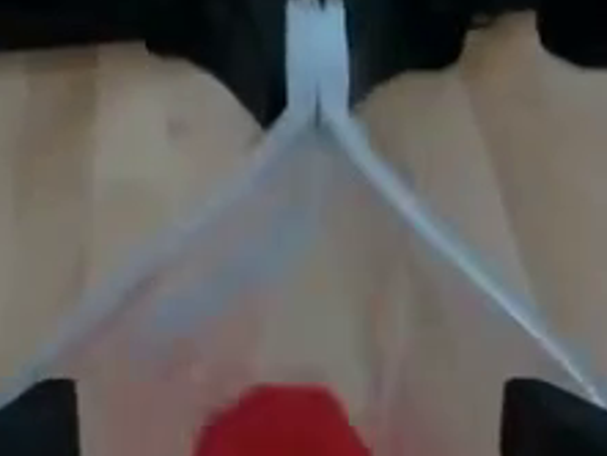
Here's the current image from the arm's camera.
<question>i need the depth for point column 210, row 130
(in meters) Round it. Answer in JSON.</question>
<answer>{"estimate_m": 0.51}</answer>
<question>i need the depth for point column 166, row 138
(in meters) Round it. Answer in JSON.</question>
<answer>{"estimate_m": 0.51}</answer>
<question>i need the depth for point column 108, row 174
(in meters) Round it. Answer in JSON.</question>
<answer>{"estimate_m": 0.49}</answer>
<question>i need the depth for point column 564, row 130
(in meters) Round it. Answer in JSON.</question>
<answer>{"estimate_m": 0.52}</answer>
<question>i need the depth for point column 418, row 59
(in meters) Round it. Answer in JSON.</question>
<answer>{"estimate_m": 0.20}</answer>
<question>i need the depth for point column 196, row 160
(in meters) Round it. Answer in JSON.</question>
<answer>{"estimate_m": 0.50}</answer>
